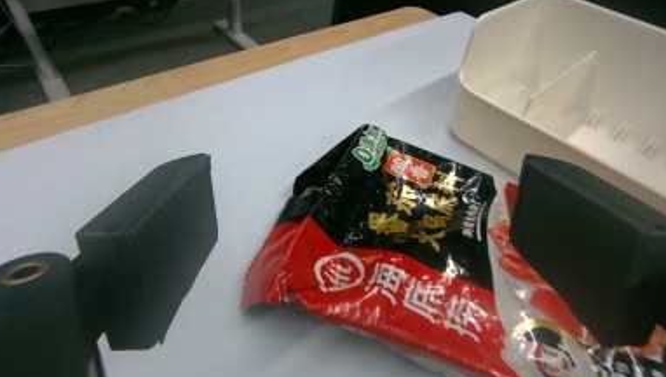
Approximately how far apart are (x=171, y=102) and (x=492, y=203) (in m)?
0.260

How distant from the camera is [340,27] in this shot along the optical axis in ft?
1.586

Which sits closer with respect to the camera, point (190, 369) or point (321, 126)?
point (190, 369)

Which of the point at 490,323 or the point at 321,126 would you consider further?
the point at 321,126

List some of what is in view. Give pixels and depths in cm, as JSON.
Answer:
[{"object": "black-red packet", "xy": [391, 243], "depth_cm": 20.4}]

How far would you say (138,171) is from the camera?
258 millimetres

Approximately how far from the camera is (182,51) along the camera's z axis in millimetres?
1638

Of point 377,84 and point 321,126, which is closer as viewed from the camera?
point 321,126

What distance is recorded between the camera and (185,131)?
29.2 centimetres

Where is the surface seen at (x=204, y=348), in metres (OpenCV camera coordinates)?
(-0.062, 0.078, 0.184)

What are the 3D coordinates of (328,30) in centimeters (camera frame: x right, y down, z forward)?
(-0.5, -19.7, 47.4)

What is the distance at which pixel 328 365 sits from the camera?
184 millimetres

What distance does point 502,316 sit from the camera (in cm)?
17.5

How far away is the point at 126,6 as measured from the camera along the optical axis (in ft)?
5.817

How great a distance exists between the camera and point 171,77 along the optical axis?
36.6 cm

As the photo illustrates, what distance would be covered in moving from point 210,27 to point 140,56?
0.395m

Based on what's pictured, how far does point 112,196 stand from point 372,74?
0.838 ft
